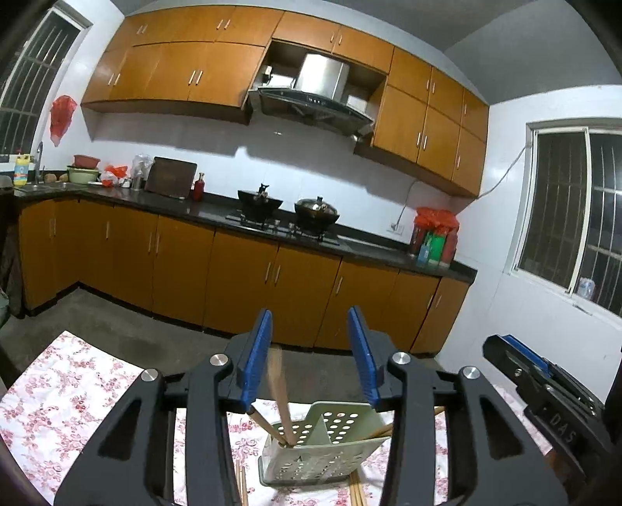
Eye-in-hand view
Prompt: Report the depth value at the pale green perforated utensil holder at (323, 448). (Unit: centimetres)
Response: 18.5 centimetres or so.

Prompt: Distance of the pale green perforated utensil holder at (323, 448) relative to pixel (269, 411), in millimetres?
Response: Close to 215 millimetres.

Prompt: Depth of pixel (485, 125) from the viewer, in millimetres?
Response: Looks like 1586 millimetres.

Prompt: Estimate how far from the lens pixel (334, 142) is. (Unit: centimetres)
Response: Maybe 183.2 centimetres.

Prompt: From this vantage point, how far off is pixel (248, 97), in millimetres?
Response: Close to 1348 millimetres.

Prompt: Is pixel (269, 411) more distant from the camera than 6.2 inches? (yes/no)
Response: yes

